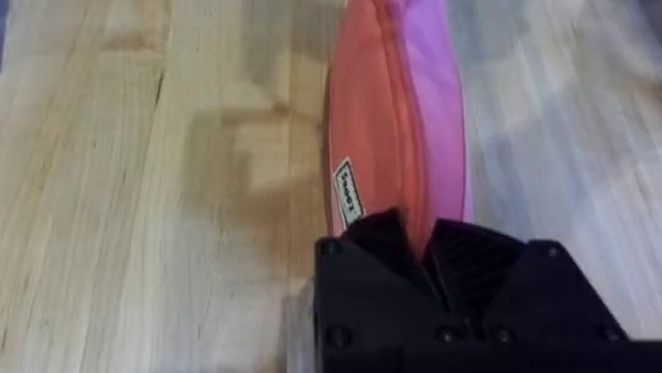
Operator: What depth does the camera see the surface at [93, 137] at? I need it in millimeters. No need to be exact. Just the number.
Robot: 283
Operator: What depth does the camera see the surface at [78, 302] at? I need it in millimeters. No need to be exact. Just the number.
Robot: 239
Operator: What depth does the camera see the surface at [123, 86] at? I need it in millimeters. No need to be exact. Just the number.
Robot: 302
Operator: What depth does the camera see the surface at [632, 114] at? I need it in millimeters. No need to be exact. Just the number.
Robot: 352
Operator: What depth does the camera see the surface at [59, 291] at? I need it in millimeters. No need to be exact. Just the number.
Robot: 240
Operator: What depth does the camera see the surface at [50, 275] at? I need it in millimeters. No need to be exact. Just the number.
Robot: 243
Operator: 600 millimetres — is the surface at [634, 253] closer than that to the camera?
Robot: yes
